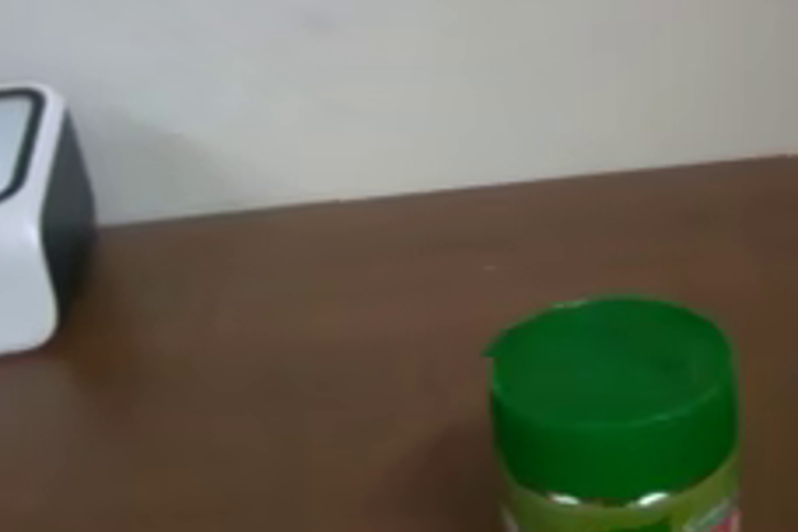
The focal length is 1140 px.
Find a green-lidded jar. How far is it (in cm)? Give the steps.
Pixel: (614, 369)
Edge pixels: (505, 485), (736, 472)
Span in the image = sqrt((736 - 505)^2 + (485 - 472)^2) = 231 px
Real span: about 6.1 cm
Depth = focal length * real span / span in the image = 1140 * 6.1 / 231 = 30.1 cm
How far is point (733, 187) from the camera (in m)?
0.594
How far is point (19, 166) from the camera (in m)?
0.520
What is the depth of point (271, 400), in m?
0.454
